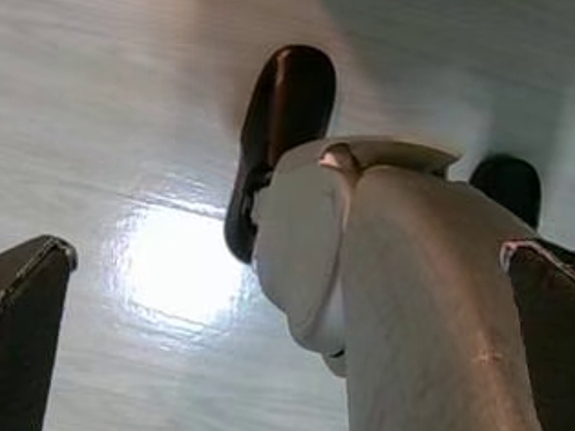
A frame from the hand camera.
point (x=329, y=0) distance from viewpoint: 60.5 cm
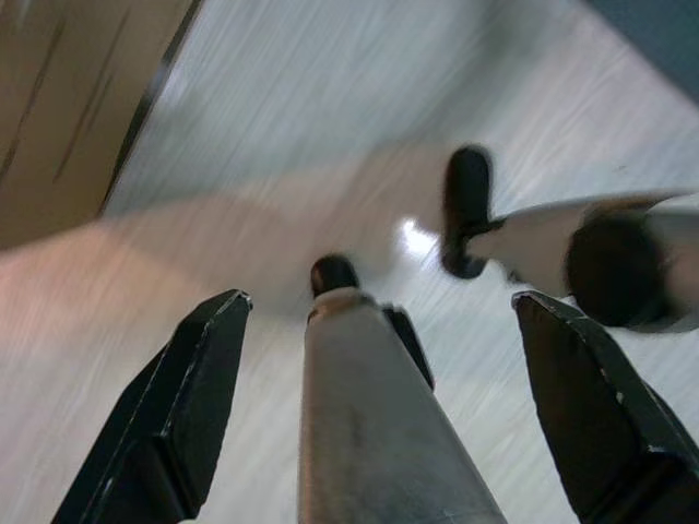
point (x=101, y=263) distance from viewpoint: 56.9 cm
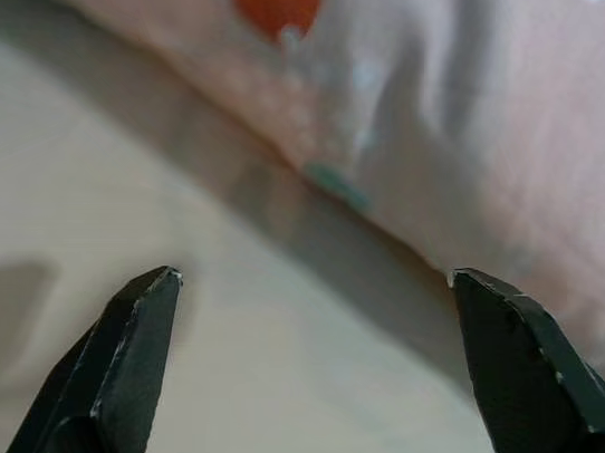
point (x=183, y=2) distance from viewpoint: 13.7 cm
